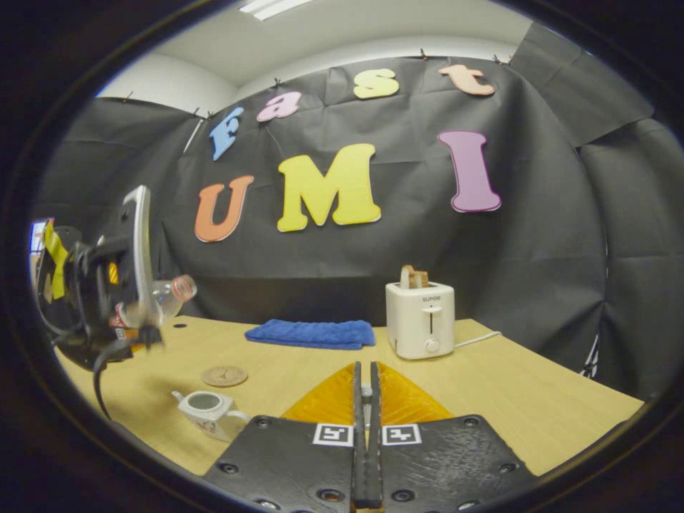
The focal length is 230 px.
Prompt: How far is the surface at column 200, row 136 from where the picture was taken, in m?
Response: Roughly 1.082 m from the viewpoint.

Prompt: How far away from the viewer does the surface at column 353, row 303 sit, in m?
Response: About 0.681 m.

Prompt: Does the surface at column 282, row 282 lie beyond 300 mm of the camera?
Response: Yep.

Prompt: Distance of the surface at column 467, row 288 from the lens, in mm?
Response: Around 586 mm.

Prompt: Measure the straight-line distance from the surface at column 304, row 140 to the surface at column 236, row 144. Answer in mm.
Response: Roughly 440 mm in a straight line.

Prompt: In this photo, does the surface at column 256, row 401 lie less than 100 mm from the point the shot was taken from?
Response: Nope.

